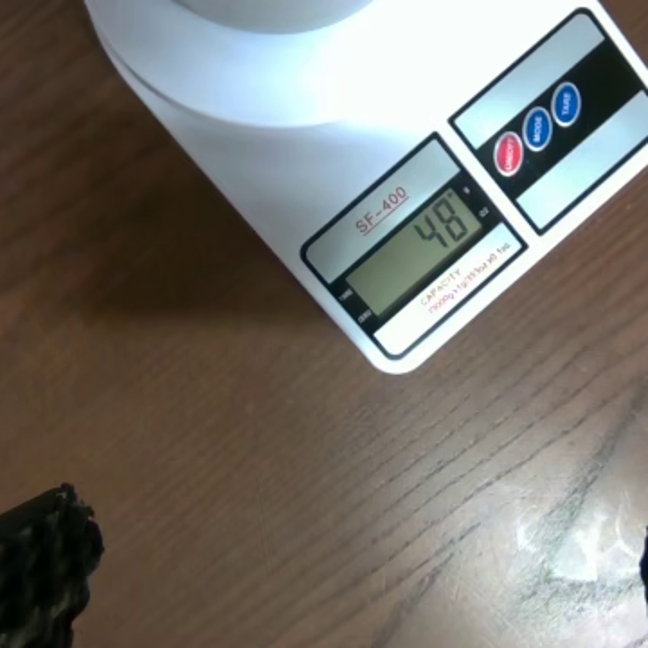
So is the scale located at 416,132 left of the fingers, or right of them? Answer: Right, I think.
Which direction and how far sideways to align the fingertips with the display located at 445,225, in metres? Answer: About 0.026 m right, I think.
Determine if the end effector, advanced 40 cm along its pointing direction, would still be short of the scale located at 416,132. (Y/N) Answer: N
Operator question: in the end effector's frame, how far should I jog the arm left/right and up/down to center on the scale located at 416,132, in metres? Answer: The gripper should go 0.015 m right and 0.041 m up.
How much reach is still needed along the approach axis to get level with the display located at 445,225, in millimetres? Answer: Looks like 140 mm.
